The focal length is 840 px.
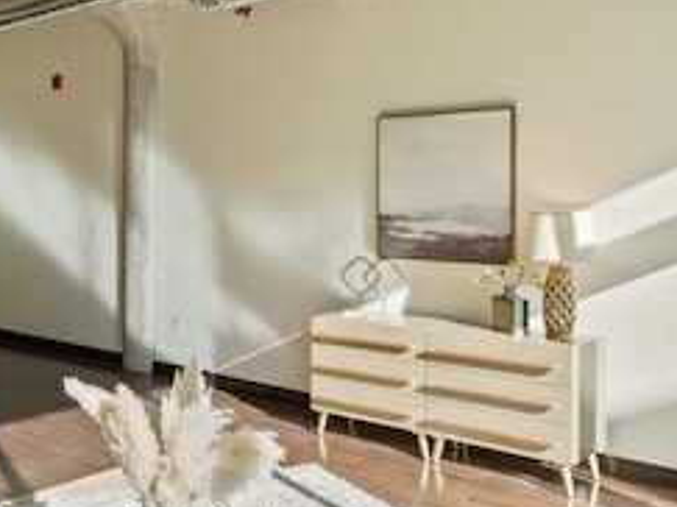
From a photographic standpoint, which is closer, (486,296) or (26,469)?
(26,469)

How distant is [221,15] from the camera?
21.5 ft

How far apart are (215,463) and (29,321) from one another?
661cm

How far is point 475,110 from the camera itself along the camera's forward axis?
5.31 metres

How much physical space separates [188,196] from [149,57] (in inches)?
49.2

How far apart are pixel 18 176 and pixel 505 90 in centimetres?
525

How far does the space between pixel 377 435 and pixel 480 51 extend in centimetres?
253

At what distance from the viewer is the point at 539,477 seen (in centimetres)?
484

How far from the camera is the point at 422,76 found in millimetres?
5546

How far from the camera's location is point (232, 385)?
659 cm

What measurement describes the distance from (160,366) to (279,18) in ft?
10.2

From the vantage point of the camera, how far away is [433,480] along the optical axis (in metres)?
4.71

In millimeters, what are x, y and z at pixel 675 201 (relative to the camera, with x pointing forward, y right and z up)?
(4689, 1746, 281)

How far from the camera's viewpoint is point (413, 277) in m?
5.68

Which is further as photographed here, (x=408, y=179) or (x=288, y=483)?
(x=408, y=179)

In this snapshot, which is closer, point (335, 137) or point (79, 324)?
point (335, 137)

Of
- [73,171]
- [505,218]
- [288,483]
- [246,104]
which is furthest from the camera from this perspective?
[73,171]

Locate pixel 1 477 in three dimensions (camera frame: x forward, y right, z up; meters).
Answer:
(4.36, -1.82, -1.20)

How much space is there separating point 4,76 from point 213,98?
3056 millimetres

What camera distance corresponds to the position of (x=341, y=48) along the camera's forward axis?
233 inches

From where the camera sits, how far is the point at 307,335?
6217 mm

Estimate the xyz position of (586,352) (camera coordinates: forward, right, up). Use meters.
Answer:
(4.76, 1.31, -0.53)

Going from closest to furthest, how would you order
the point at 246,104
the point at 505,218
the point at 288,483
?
the point at 288,483 < the point at 505,218 < the point at 246,104
